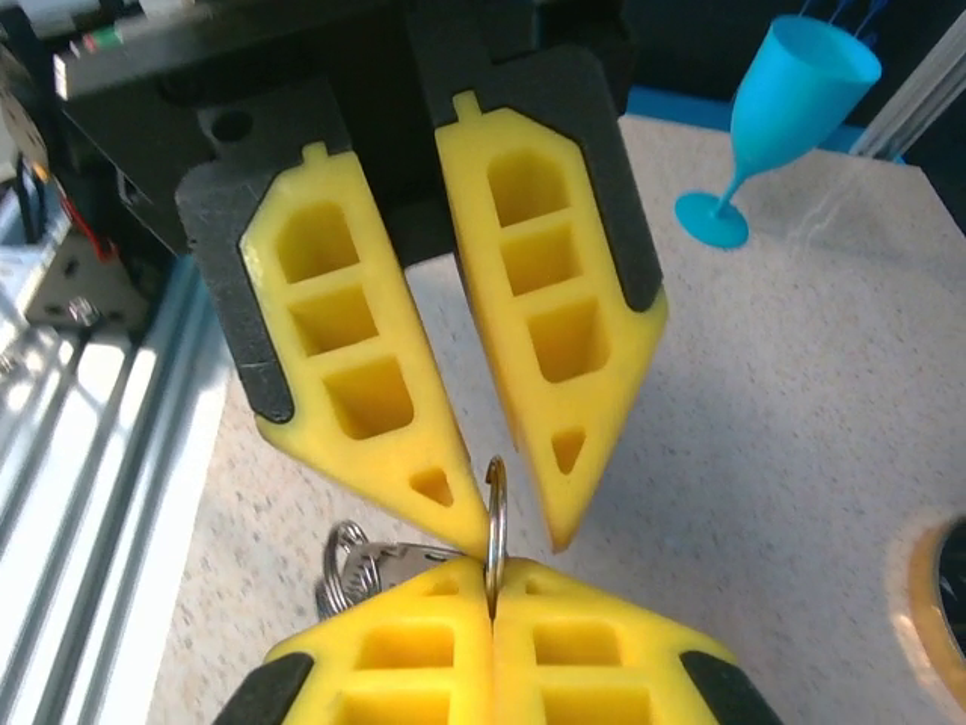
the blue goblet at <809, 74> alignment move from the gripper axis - 8.6 in right; 3.0 in up
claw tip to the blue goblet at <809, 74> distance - 17.5 in
